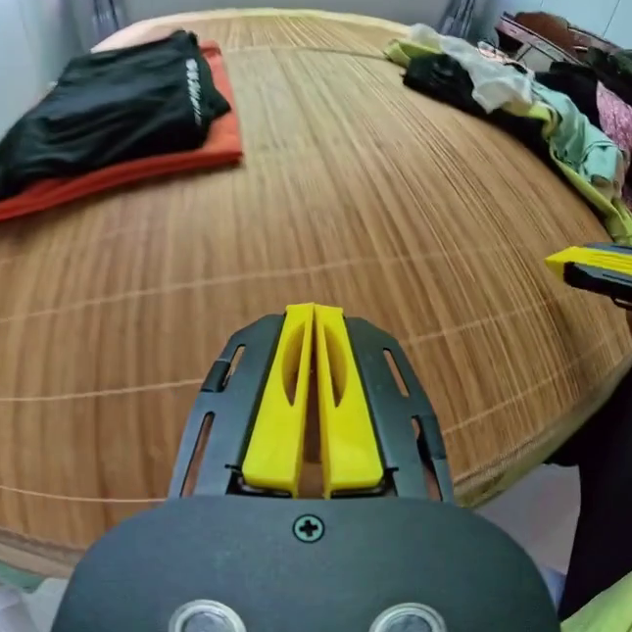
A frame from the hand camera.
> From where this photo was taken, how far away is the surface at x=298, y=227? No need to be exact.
21 centimetres
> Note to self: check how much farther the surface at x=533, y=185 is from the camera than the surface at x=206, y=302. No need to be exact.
15 centimetres
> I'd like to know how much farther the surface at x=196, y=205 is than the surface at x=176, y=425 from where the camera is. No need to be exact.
7 centimetres
